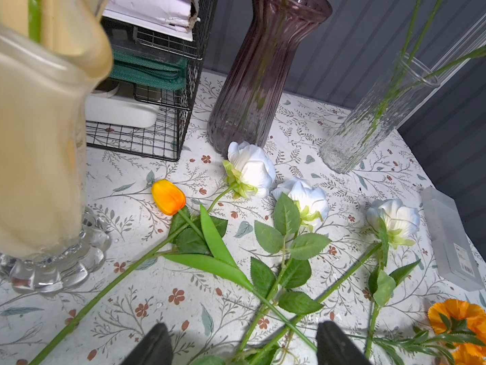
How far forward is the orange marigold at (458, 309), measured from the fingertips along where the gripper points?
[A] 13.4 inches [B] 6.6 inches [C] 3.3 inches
B
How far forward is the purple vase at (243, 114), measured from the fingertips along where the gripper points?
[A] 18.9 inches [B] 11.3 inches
B
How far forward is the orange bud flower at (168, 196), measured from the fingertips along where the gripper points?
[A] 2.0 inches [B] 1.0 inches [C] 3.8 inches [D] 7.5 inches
D
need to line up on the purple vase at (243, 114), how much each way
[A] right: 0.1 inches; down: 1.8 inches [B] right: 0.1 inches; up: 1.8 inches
B
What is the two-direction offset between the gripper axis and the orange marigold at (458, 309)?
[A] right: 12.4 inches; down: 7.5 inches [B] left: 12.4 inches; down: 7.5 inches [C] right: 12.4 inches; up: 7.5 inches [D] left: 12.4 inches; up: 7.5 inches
A
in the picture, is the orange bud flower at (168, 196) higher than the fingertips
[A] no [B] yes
B
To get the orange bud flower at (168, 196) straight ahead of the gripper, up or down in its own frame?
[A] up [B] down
B
